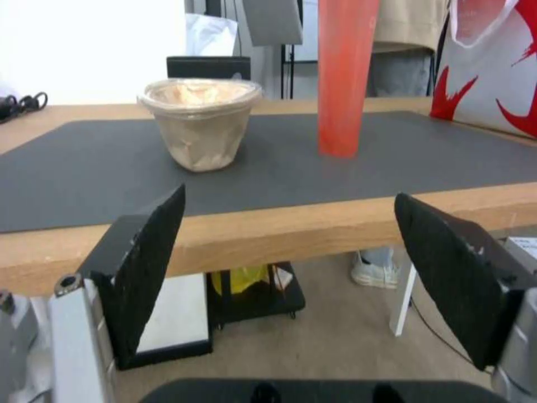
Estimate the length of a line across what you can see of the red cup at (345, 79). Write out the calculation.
Actual size ≈ 6.1 cm
Edges: (318, 79), (367, 79)
Size in pixels = 367 - 318 = 49 px
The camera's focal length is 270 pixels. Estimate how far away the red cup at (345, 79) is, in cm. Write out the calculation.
Depth = focal length × actual size / size in pixels = 270 × 6.1 / 49 = 33.6 cm
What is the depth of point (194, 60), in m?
0.621
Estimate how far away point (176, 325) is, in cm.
103.4
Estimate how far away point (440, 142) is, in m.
0.434
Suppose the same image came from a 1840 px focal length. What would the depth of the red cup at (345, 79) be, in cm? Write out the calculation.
Depth = focal length × actual size / size in pixels = 1840 × 6.1 / 49 = 229.1 cm
